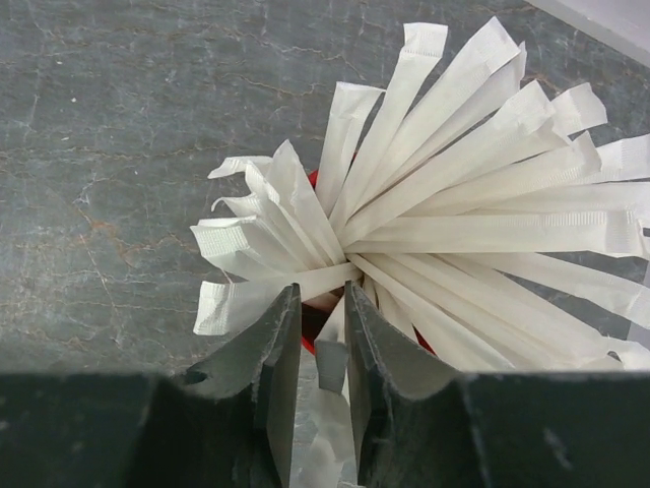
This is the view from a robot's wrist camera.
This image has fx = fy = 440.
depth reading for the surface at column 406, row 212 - 8.4 in.
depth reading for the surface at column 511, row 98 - 5.6 in.
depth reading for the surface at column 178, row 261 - 12.7 in.
